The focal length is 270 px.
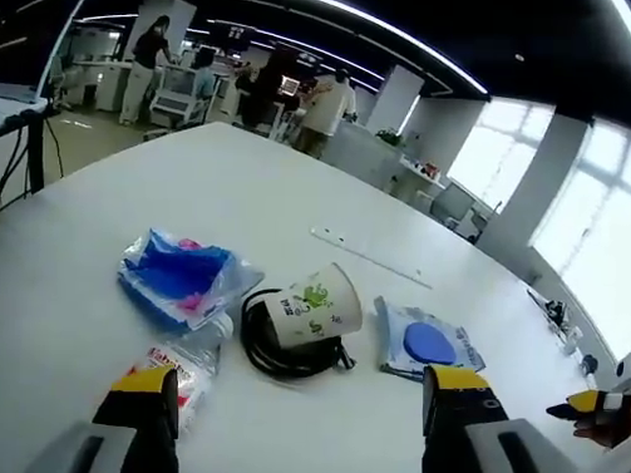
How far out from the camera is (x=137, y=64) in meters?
2.200

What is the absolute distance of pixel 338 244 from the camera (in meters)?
0.495

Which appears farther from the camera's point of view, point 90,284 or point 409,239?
point 409,239

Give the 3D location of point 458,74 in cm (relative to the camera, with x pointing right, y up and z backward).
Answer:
(265.3, 300.6, -367.2)

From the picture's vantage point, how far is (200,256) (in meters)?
0.212

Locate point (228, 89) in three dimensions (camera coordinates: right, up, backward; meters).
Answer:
(-1.579, 2.799, -4.254)

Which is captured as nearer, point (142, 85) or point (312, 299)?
point (312, 299)

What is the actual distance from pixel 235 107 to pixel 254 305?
7.966 feet

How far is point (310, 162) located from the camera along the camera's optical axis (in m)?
0.939

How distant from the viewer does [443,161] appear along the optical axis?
14.381 ft

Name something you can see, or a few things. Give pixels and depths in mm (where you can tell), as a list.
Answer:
- paper cup [320, 309]: 228 mm
- thin white strip [370, 257]: 510 mm
- white table [42, 320]
- crumpled blue bag [186, 280]: 218 mm
- flat packet [428, 340]: 345 mm
- clear bottle [186, 364]

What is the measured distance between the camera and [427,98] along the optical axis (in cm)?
578.4

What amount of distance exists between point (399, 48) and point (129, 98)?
4747mm

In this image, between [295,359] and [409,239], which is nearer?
[295,359]

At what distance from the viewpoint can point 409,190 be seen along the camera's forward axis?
3.515 m

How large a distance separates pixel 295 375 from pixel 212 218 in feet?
0.879

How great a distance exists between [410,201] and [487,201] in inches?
44.36

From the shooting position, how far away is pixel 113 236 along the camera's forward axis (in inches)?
10.21
